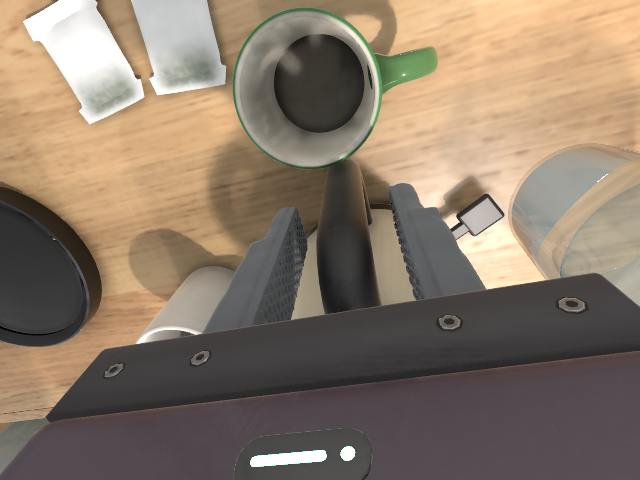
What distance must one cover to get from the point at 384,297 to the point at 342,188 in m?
0.069

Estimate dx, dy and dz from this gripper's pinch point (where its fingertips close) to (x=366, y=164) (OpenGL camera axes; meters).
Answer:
(0.025, 0.052, -0.115)

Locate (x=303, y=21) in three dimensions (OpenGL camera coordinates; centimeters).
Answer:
(-0.9, 11.6, -19.0)

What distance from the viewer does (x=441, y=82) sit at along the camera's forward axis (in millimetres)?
268

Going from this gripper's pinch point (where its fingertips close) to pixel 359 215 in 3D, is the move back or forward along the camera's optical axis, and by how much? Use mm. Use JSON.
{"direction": "back", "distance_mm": 26}

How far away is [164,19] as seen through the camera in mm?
254

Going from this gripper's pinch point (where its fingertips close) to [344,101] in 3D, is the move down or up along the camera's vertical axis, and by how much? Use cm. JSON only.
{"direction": "up", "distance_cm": 9.4}

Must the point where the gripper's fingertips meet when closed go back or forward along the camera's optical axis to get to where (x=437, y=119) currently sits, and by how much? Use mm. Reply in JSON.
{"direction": "forward", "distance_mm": 95}

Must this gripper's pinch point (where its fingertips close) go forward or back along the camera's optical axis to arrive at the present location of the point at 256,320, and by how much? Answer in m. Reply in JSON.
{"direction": "back", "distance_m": 0.081}

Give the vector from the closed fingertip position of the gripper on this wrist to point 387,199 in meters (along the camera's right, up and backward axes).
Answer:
(0.045, 0.024, -0.127)

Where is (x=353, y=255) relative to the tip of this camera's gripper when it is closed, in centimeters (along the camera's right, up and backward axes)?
(-0.1, -1.8, 4.6)

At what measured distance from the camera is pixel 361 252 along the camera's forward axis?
0.463 feet

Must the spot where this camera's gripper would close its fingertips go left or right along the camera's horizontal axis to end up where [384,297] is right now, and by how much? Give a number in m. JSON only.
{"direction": "right", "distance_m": 0.024}

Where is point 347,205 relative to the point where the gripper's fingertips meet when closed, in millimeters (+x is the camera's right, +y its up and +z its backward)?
(-1, 4, 21)

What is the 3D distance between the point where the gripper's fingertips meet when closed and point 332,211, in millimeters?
27

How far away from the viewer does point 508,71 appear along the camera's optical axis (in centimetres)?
26.1

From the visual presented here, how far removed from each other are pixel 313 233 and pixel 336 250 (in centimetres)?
17.3

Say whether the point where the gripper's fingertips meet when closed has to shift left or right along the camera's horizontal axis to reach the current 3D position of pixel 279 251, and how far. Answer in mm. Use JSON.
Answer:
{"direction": "left", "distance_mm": 30}

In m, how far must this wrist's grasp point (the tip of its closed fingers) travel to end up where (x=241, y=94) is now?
0.089

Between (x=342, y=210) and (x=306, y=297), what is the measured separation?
0.101 m
